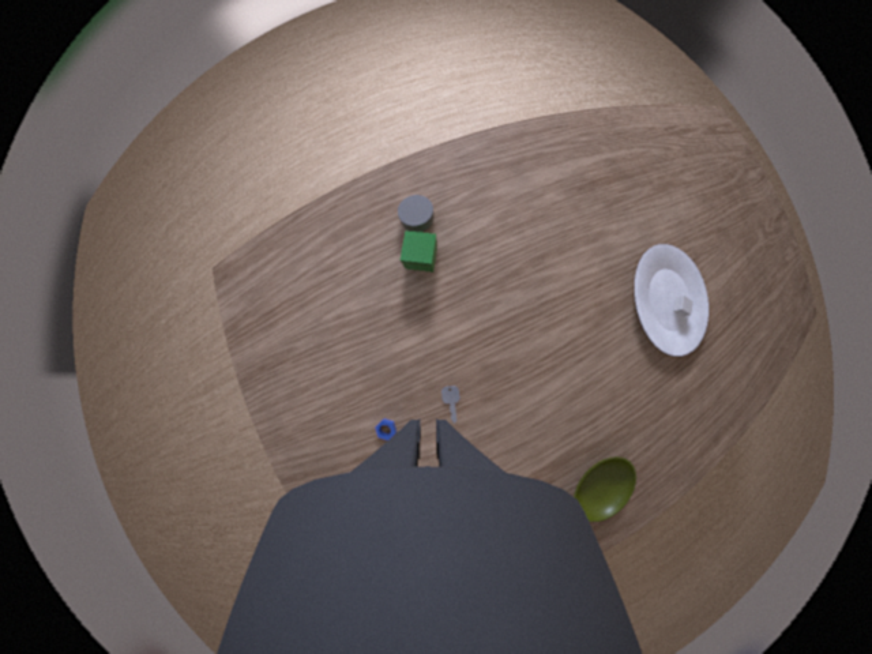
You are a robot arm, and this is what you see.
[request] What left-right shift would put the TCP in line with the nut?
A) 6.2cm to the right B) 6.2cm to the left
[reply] B) 6.2cm to the left
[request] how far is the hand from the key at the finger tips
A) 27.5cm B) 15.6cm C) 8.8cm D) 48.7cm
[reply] A) 27.5cm
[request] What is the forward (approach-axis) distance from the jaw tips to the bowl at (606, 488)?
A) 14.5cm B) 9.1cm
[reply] A) 14.5cm
